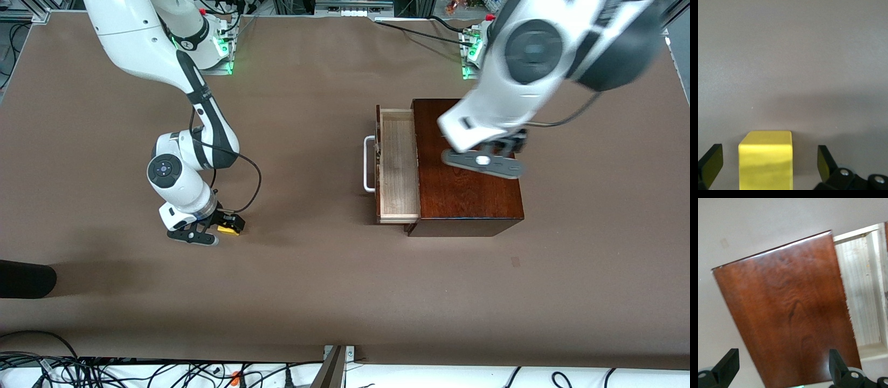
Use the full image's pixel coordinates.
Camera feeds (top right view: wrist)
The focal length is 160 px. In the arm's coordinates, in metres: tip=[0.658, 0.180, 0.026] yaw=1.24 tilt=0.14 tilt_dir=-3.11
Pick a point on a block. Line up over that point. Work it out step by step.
Block: at (765, 160)
Going straight down, the gripper lands at: (771, 149)
Error right in the picture ~ -0.004 m
Error up in the picture ~ -0.004 m
Picture right, in the arm's axes = (cos(yaw), sin(yaw)) = (cos(1.24), sin(1.24)) = (0.325, 0.946)
Picture up, in the arm's axes = (-sin(yaw), cos(yaw)) = (-0.946, 0.325)
Move = error right * picture right + error up * picture up = -0.004 * (0.325, 0.946) + (-0.004) * (-0.946, 0.325) = (0.002, -0.005) m
New position = tip + move = (0.658, 0.180) + (0.002, -0.005) = (0.660, 0.175) m
Length of the move = sqrt(0.002**2 + (-0.005)**2) = 0.005 m
Lined up to begin with (within 0.02 m)? 0.005 < 0.02, so yes
